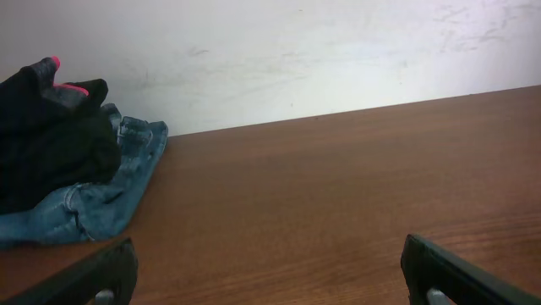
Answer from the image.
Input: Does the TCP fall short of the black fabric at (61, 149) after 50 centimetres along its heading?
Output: No
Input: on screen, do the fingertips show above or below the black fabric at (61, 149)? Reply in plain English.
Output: The fingertips appear below the black fabric at (61, 149) in the photo.
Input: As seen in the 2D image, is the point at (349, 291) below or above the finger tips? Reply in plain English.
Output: In the 2D image, the point at (349, 291) is below the finger tips.
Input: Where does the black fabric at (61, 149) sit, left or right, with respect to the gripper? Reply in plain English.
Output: From the hand's current position, the black fabric at (61, 149) is to the left.
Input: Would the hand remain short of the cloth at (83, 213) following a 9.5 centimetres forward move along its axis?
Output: Yes
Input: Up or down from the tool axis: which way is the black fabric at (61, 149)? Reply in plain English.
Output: In gripper coordinates, pointing straight at the black fabric at (61, 149) requires the gripper to move down.
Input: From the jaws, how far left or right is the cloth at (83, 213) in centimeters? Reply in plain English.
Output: To line the gripper up with the cloth at (83, 213), it needs to move 22.4 centimetres left.
